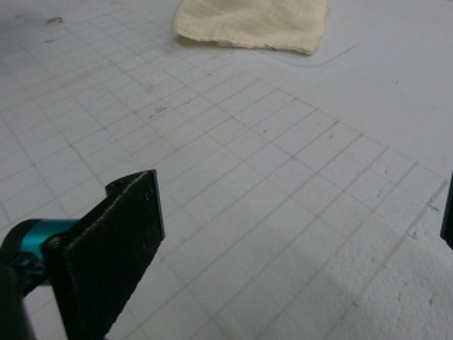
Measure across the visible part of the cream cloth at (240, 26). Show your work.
Real size ≈ 14.6 cm
Endpoints: (174, 26), (323, 26)
Apparent size = 323 - 174 = 149 px
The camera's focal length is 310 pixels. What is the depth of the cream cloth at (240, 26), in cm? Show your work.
Distance = focal length * real size / apparent size = 310 * 14.6 / 149 = 30.4 cm
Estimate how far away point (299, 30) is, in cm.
31.1
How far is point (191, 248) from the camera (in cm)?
15.2
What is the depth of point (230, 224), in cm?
16.1
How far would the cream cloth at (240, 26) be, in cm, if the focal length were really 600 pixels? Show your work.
Distance = focal length * real size / apparent size = 600 * 14.6 / 149 = 58.8 cm
